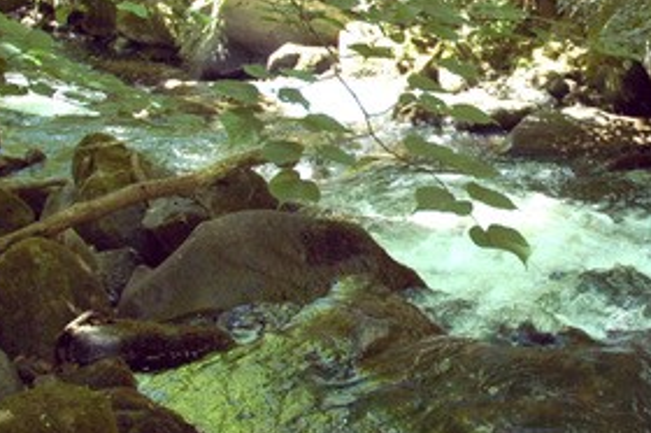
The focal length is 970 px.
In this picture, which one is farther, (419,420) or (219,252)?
(219,252)

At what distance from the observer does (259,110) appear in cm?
160

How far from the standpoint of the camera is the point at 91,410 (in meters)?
3.75

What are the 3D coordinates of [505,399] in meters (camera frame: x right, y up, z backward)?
(0.83, -0.84, -4.45)

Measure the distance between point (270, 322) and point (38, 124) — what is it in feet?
21.2

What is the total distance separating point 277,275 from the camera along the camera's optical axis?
239 inches

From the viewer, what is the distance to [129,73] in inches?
582

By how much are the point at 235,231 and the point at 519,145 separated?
4294 mm

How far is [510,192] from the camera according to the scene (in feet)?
26.4

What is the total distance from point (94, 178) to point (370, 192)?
2399mm

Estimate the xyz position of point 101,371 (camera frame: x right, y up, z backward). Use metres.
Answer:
(-0.99, -0.69, -4.67)

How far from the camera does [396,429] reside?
14.2 feet

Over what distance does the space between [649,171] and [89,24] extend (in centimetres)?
1245

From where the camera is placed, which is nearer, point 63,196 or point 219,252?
point 219,252

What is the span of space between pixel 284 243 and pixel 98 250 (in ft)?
4.89

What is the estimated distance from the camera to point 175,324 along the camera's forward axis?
5521 millimetres

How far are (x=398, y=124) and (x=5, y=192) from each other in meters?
5.10

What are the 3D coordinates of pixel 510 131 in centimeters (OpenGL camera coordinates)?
(199, 91, -1027)

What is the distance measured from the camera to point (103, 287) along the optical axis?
19.5ft

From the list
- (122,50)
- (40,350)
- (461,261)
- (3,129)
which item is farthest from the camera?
(122,50)

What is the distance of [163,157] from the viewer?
9846 mm

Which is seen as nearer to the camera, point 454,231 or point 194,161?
point 454,231

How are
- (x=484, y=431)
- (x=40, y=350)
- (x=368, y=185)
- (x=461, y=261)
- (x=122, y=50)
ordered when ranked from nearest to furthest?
(x=484, y=431)
(x=40, y=350)
(x=461, y=261)
(x=368, y=185)
(x=122, y=50)
